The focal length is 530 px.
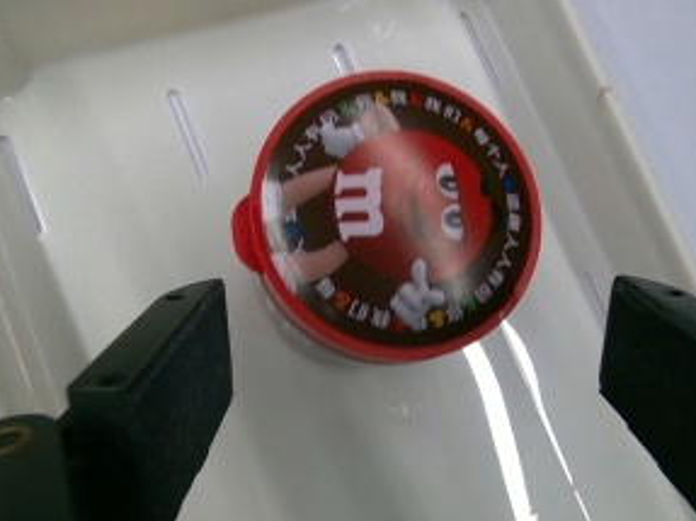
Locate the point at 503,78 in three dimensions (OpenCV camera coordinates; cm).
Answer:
(6.3, -7.3, 21.1)

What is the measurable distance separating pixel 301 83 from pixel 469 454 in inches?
5.79

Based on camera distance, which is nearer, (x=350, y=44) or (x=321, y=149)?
(x=321, y=149)

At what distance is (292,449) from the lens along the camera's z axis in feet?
0.56

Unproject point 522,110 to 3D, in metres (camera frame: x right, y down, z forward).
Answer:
(0.070, -0.061, 0.210)

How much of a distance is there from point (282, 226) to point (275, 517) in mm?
108

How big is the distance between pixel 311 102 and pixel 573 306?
13.8 centimetres

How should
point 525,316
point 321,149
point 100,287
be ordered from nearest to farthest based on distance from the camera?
point 321,149 → point 100,287 → point 525,316

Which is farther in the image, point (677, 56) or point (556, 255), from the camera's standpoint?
point (677, 56)

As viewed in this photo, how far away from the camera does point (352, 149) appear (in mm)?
111

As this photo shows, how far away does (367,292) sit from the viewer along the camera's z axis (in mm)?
106

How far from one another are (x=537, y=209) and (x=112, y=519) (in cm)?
9.9

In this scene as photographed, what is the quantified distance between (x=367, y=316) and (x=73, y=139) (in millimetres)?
130

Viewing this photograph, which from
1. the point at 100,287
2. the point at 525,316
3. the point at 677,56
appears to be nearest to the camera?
the point at 100,287

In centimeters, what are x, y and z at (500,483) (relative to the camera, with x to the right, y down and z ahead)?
(5.4, 7.9, 18.2)

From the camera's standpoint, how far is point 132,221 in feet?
0.58

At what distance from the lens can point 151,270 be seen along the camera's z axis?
0.18 metres

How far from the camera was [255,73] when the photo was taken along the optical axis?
195 millimetres

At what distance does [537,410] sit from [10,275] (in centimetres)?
18.1

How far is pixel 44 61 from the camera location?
0.18 m

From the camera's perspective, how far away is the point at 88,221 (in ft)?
0.57

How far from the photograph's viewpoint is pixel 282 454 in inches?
6.76

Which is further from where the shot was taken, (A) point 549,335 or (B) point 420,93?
(A) point 549,335
